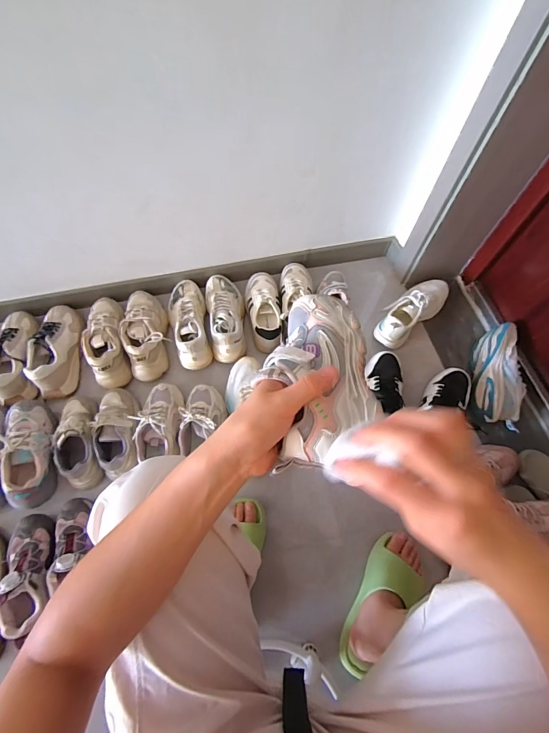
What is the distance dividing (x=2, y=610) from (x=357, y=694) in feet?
1.943

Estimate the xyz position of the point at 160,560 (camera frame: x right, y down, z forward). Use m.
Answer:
(-0.093, 0.158, 0.276)

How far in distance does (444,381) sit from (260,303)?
509 millimetres

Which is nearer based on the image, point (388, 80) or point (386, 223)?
point (388, 80)

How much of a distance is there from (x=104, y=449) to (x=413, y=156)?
0.979m

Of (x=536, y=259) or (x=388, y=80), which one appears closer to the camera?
(x=388, y=80)

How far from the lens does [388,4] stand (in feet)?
1.886

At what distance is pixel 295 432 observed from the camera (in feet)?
0.974

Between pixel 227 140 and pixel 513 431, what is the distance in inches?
37.15

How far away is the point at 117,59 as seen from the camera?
1.873 ft

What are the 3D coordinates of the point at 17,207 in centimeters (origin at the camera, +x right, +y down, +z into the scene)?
(-67.6, -41.8, 89.2)

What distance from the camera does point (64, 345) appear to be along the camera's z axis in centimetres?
84.2

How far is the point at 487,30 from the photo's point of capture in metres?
0.602

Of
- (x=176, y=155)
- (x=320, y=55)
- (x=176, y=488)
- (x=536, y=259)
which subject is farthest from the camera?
(x=536, y=259)

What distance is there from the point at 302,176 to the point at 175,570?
829 millimetres

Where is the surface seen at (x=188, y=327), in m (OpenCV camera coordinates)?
(-0.215, -0.098, 0.847)

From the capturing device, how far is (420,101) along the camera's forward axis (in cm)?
70.6

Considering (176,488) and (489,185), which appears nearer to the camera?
(176,488)

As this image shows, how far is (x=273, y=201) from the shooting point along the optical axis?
85.4 centimetres

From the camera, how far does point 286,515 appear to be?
76.3 cm

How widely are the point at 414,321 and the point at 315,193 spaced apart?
417mm

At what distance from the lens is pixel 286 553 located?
73.3 centimetres

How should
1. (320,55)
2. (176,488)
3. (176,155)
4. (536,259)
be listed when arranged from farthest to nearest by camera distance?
(536,259) → (176,155) → (320,55) → (176,488)
